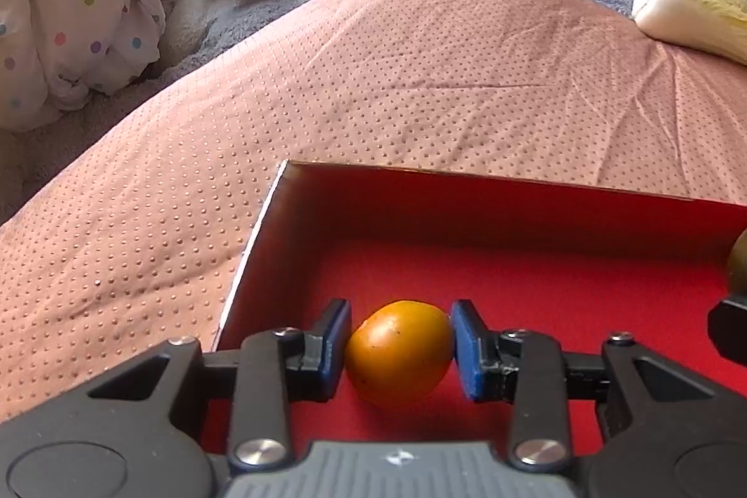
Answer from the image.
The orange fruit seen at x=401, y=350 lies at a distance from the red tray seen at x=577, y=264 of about 11.6 cm.
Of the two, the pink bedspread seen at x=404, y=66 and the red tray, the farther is the pink bedspread.
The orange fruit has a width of 3.5 cm.
